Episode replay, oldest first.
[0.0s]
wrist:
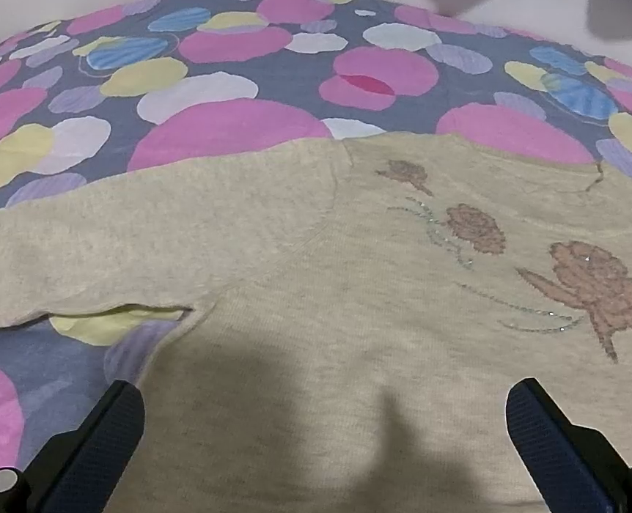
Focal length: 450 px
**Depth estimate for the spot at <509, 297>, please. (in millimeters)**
238 mm

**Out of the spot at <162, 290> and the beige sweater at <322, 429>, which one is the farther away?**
the spot at <162, 290>

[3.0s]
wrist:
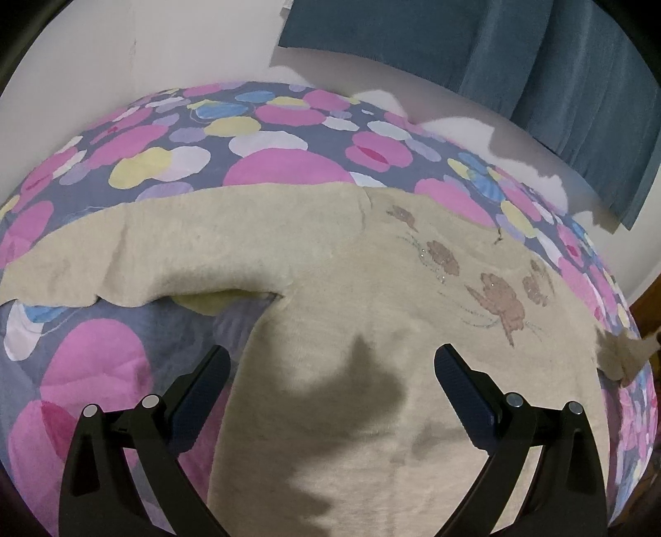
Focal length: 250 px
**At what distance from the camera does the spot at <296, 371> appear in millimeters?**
142 mm

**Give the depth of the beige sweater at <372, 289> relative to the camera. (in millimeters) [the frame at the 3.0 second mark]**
205 mm

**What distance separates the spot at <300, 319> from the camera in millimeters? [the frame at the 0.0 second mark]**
222 mm

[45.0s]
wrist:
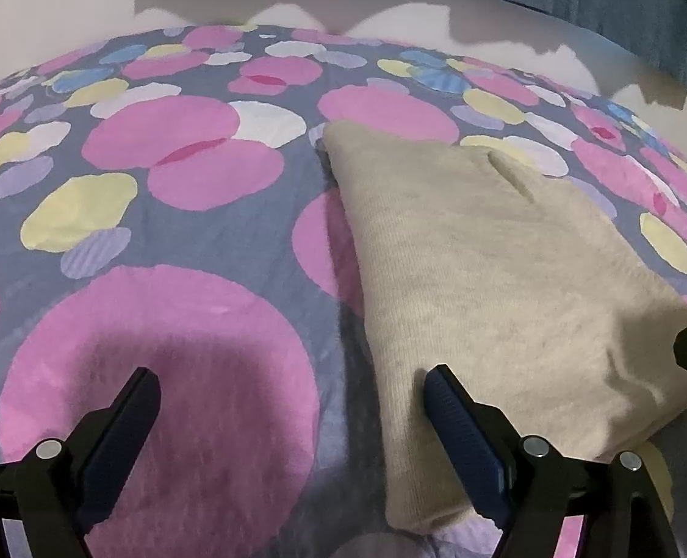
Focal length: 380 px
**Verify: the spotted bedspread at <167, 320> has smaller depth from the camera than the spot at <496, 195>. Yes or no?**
yes

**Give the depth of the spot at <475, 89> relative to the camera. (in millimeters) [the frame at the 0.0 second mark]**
452 mm

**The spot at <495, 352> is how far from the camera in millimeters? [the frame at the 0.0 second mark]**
209 mm

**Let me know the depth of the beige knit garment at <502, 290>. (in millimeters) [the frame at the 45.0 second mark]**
149 mm

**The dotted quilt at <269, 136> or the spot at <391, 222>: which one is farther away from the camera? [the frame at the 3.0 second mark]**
the dotted quilt at <269, 136>

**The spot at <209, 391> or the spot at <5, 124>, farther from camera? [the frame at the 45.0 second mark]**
the spot at <5, 124>

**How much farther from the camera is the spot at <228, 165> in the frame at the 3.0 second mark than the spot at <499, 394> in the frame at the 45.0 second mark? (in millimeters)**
160 mm

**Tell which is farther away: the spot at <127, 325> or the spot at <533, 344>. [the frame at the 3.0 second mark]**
the spot at <533, 344>

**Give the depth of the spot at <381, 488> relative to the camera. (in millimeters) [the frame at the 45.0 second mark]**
115 mm

